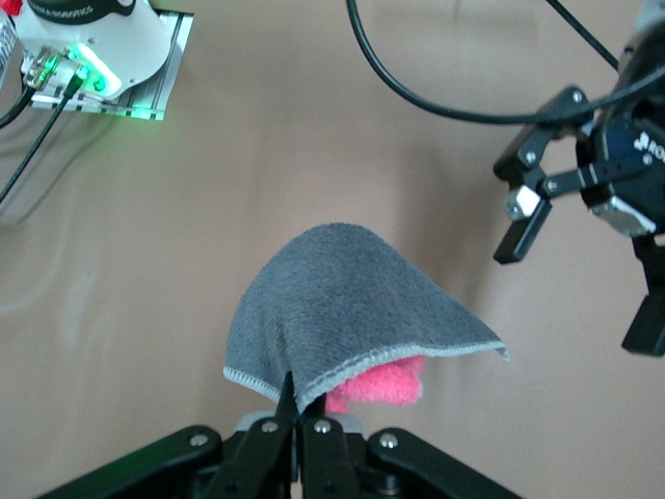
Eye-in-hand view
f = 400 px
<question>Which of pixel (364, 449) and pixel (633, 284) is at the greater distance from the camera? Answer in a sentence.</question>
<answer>My answer is pixel (633, 284).</answer>
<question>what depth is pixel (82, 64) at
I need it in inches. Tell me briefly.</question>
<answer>Around 21.9 inches.</answer>
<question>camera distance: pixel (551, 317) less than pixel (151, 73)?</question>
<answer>Yes</answer>
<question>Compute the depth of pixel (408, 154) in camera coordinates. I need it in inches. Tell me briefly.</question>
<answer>Around 22.4 inches.</answer>
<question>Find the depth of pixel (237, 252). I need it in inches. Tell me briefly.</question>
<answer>21.3 inches from the camera.</answer>
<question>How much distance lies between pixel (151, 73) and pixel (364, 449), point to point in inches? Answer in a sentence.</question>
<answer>I'd say 25.5 inches.</answer>
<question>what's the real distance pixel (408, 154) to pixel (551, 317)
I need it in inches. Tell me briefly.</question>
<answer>Roughly 11.3 inches in a straight line.</answer>
